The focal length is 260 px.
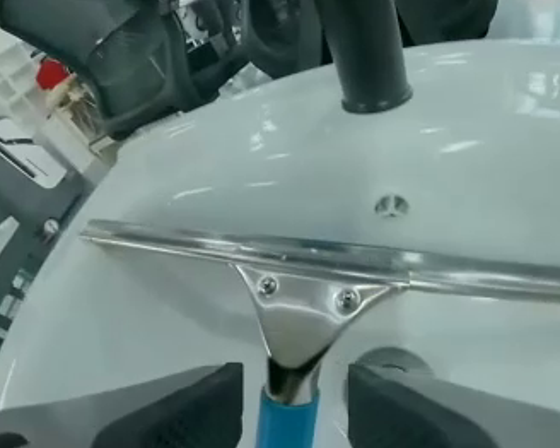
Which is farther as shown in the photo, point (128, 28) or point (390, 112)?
point (128, 28)

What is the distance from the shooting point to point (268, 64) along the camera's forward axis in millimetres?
466

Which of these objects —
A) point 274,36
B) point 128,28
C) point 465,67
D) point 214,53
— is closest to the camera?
point 465,67

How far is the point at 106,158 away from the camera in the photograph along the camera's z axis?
45.68 inches

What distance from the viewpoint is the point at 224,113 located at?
0.725ft

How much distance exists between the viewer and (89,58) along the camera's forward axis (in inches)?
24.38

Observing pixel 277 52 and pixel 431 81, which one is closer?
pixel 431 81

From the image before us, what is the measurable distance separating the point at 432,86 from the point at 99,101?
0.99 m

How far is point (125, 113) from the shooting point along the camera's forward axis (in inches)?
27.93

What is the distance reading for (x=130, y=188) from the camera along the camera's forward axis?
0.24m

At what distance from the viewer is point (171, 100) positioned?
0.60 meters

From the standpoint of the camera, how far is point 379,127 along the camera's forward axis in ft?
0.44

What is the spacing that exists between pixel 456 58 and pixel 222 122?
18.6 cm

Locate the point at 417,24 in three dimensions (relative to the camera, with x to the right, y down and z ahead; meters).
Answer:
(0.202, -0.303, 0.309)

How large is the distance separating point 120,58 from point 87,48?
0.392 feet

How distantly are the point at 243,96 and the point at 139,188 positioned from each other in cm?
12.8

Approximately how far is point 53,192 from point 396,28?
2.63 metres

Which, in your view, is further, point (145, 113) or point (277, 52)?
point (145, 113)

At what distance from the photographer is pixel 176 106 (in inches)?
24.37

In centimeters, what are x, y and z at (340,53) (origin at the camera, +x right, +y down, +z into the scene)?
(3.2, -9.2, 12.5)

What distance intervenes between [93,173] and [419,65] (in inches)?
125.45

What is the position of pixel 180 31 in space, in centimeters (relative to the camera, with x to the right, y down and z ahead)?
(-23.9, -45.8, 52.3)

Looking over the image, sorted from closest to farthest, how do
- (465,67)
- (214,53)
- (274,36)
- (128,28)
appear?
(465,67), (274,36), (128,28), (214,53)
